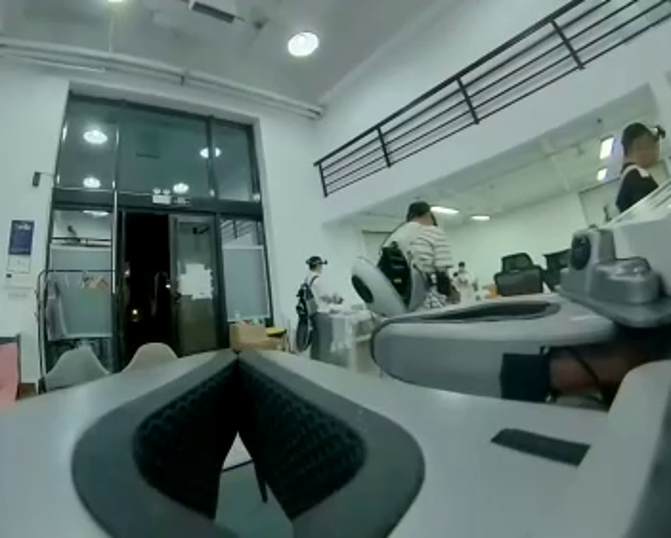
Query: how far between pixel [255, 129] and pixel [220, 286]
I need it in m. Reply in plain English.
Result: 3.40m
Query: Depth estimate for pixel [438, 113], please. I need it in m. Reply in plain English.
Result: 4.37m or so.
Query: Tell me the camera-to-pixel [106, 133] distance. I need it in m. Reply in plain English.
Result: Depth: 3.35m.
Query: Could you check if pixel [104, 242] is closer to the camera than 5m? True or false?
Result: true
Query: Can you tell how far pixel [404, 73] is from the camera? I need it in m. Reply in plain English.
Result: About 4.76m.
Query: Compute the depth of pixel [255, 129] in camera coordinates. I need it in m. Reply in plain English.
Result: Around 5.45m.
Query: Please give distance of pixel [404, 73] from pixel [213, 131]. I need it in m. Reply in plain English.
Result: It comes to 3.88m.
